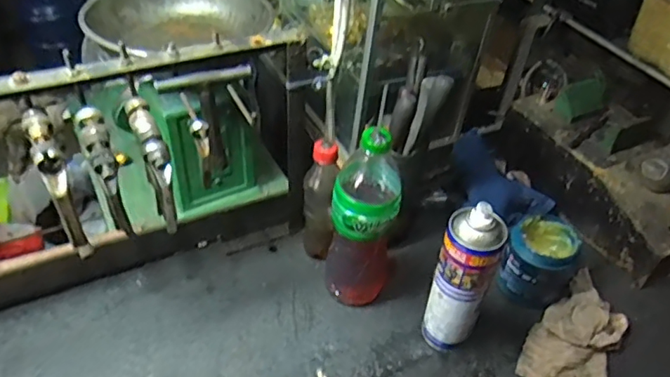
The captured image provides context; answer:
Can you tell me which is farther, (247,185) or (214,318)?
(247,185)

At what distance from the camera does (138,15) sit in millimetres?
839

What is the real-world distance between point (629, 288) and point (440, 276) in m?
0.368

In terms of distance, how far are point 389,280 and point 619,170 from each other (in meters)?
0.390

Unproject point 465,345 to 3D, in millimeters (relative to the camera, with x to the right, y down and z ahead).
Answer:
(171, 204, 688)

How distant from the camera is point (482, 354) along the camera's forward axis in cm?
68.5

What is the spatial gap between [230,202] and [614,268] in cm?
62.6

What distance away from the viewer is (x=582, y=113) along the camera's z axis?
0.893 meters

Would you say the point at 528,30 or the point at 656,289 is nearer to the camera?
the point at 656,289

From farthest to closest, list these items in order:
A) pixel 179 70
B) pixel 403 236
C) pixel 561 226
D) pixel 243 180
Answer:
1. pixel 243 180
2. pixel 403 236
3. pixel 561 226
4. pixel 179 70

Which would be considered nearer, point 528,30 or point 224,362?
point 224,362

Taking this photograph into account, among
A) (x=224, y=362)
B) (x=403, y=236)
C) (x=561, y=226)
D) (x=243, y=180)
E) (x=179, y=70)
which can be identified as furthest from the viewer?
(x=243, y=180)

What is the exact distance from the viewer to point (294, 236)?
2.675 ft

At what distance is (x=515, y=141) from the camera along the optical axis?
942 mm

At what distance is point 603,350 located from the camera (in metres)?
0.690

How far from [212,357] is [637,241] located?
607 mm

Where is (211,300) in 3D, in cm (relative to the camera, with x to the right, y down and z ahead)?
(-16.4, 15.0, 72.8)

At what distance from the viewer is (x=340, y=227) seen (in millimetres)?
634

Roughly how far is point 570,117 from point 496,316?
0.375 meters

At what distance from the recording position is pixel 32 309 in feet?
2.342

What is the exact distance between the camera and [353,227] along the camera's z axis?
617mm

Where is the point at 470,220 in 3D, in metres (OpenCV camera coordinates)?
(0.145, 0.034, 0.571)

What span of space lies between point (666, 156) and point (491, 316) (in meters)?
0.375
